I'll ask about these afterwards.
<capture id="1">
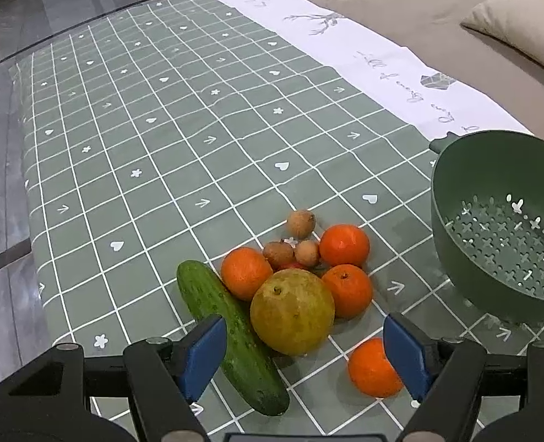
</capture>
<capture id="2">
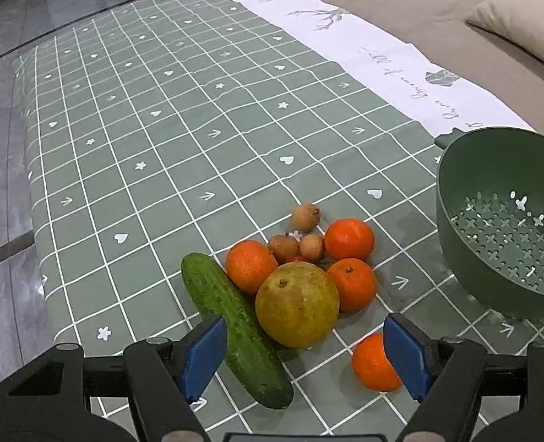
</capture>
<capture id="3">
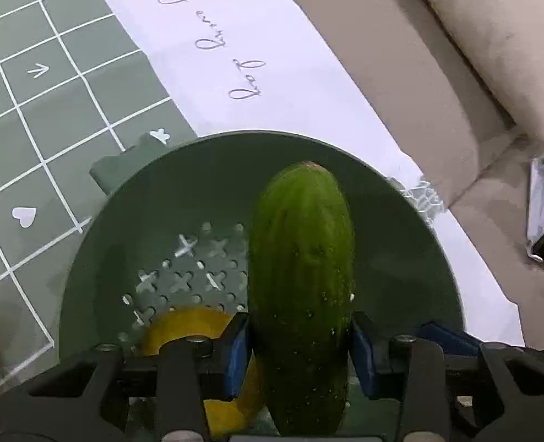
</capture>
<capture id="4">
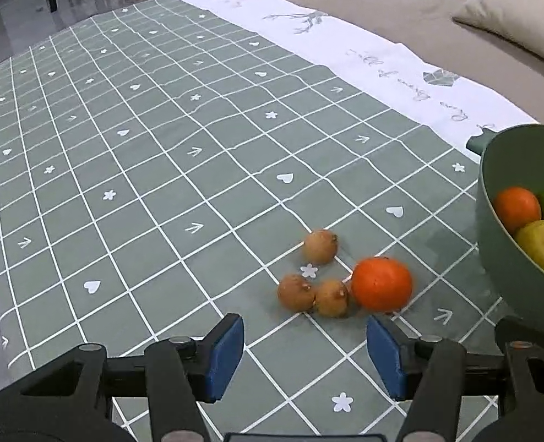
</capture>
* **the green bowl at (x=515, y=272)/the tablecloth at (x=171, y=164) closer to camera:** the green bowl
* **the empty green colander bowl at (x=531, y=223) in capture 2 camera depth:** 0.373 m
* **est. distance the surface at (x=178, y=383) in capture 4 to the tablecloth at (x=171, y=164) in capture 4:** 0.349 m
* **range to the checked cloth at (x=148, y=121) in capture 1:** 0.535 m
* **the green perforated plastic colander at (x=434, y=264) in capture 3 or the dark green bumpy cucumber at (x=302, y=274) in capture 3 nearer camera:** the dark green bumpy cucumber
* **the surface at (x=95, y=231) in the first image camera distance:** 0.416 m
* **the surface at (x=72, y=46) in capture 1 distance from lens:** 0.767 m
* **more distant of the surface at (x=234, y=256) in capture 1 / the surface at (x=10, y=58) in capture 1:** the surface at (x=10, y=58) in capture 1
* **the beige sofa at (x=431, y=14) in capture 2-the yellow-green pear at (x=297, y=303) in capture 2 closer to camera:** the yellow-green pear
